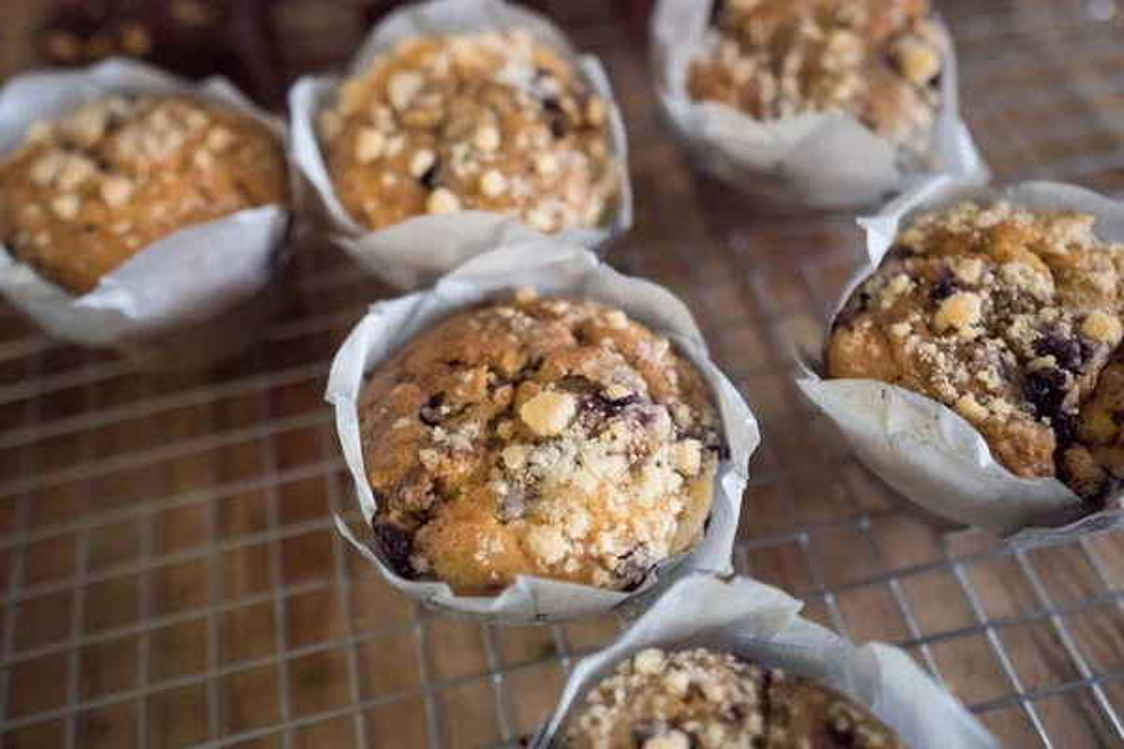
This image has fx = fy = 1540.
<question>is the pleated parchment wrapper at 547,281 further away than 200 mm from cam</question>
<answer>Yes</answer>
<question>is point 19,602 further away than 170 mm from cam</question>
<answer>Yes</answer>
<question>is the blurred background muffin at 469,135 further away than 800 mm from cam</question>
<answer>No</answer>
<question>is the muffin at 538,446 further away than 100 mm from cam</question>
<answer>Yes</answer>
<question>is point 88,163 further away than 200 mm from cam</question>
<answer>Yes</answer>
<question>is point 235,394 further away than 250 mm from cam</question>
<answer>Yes</answer>
